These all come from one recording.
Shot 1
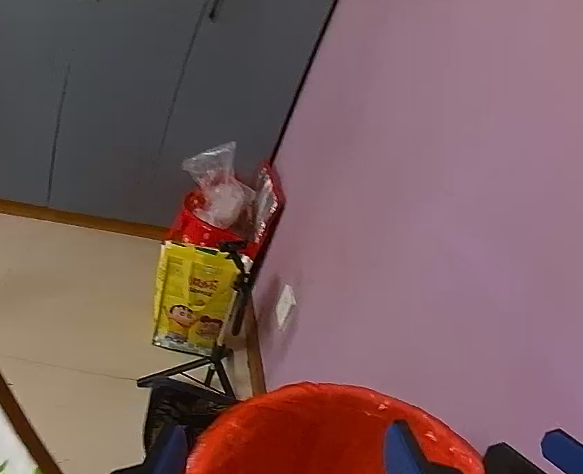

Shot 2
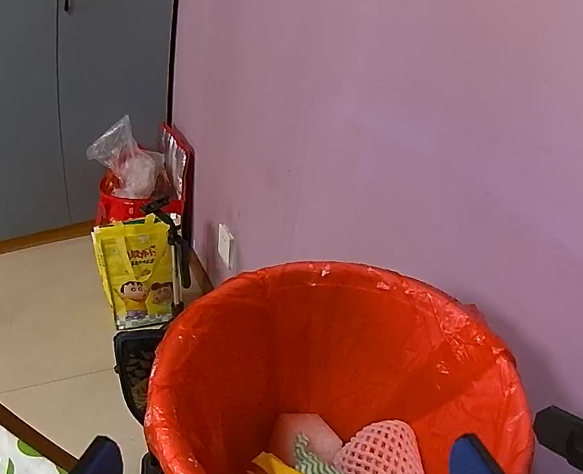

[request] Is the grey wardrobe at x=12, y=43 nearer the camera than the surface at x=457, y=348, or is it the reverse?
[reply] surface at x=457, y=348
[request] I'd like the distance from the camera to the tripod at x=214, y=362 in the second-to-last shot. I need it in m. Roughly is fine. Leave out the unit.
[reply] 1.04
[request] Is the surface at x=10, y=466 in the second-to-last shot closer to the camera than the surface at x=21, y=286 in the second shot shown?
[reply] Yes.
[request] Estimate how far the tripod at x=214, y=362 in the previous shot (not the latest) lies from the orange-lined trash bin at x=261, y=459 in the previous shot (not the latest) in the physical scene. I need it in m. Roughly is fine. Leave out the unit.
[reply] 0.79
